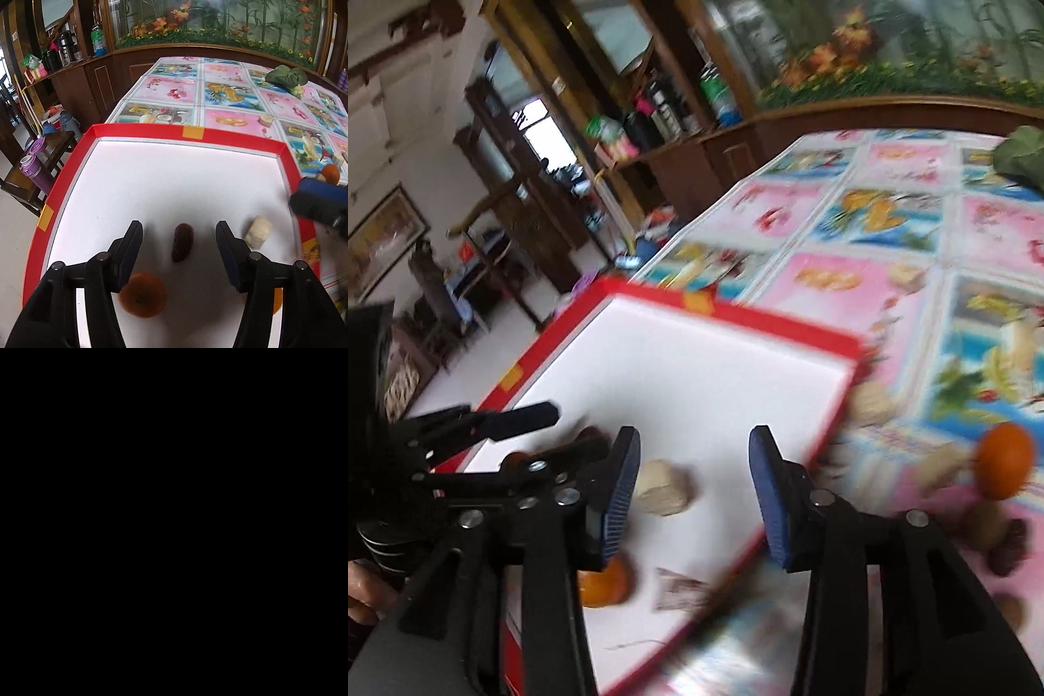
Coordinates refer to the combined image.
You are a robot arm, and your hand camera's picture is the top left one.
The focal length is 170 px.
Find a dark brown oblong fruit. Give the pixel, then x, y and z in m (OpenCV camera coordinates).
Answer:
[182,242], at (0.006, 0.053, 0.120)

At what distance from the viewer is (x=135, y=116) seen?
0.258 m

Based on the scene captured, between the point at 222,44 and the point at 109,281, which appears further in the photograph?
the point at 222,44

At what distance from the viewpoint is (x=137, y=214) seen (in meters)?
0.150

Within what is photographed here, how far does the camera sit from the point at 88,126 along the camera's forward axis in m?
1.441

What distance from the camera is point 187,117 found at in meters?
0.263

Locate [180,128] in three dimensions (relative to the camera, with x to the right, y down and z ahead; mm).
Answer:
(8, -54, 191)

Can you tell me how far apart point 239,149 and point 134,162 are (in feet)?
0.428

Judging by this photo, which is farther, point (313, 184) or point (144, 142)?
point (144, 142)

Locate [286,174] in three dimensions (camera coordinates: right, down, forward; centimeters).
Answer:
(13.8, 0.0, 17.0)

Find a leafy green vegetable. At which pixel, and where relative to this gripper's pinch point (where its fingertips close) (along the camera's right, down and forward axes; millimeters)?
(287, 78), offset (319, -325, 205)

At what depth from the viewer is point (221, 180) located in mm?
174

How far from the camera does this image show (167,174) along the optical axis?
0.179m

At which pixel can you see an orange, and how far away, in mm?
(143,296), 83 mm

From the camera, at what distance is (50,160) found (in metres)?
0.617

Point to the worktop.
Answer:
(235, 80)

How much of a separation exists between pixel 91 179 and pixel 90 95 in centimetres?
135.5

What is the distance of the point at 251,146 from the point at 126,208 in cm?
16.5

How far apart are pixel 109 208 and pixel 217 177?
0.119 metres

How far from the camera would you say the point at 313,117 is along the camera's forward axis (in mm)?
280

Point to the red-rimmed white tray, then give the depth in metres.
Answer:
[189, 135], 0.196 metres

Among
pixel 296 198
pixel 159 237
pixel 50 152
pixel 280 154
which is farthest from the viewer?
pixel 50 152
